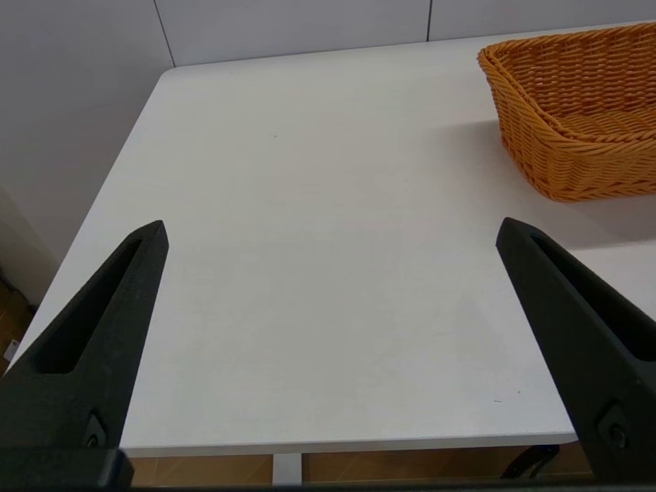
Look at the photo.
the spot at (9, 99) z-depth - 69.4 centimeters.
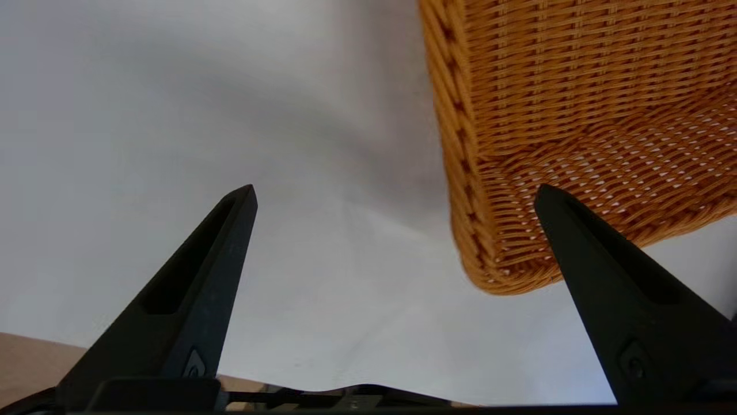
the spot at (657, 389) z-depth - 7.3 centimeters.
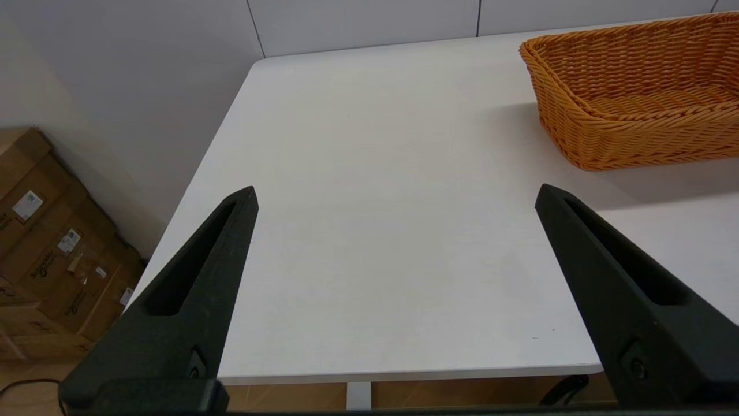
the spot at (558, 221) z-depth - 11.0 centimeters.
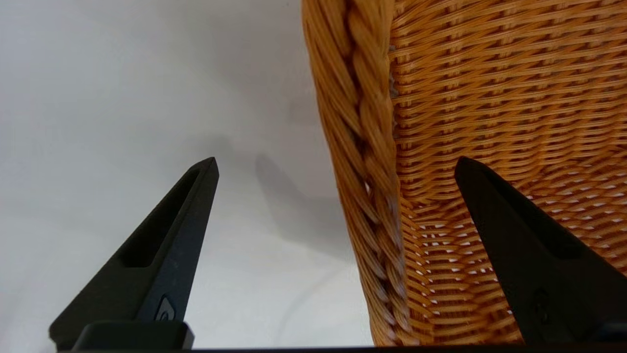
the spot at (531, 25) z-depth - 14.4 centimeters.
